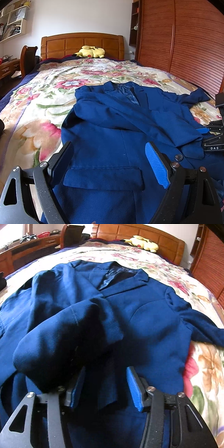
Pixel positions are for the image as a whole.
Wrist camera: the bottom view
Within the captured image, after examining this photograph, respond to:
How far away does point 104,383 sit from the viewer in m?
0.108

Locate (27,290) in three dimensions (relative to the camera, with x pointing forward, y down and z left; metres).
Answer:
(0.204, -0.131, 0.232)

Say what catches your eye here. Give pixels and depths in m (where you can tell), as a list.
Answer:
- blue blazer (149, 320): 0.187 m
- floral bedspread (210, 370)

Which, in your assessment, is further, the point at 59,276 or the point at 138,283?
the point at 138,283

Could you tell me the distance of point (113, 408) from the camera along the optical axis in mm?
94

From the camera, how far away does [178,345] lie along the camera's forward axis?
16.1 centimetres

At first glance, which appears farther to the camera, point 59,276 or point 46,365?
point 59,276

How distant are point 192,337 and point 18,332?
0.333 metres

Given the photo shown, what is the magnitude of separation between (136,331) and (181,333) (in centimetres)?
9.5

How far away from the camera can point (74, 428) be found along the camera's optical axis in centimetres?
7.3

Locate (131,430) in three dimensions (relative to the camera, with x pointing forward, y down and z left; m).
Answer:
(0.076, 0.098, -0.022)

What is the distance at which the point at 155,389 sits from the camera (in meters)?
0.073

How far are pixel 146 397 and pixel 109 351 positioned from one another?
0.077 meters

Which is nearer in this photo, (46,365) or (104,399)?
(46,365)

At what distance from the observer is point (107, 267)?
1.102ft

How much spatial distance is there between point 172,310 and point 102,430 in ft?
0.825

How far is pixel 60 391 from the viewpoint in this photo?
65mm

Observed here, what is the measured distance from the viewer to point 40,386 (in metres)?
0.066
